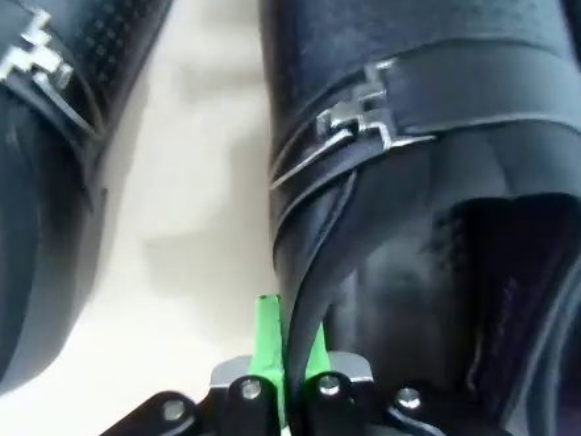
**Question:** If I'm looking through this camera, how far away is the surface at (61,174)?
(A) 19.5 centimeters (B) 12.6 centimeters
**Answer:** B

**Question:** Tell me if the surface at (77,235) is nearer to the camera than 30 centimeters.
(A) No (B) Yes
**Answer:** B

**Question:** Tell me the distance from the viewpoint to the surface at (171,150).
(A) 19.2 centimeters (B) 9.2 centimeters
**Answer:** A

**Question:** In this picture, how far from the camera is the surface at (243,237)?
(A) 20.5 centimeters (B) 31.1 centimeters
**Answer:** A

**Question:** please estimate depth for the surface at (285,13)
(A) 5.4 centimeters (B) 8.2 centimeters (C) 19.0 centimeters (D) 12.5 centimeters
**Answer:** D

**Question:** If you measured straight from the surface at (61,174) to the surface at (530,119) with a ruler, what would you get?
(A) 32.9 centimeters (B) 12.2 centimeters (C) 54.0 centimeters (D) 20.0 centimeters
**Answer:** B

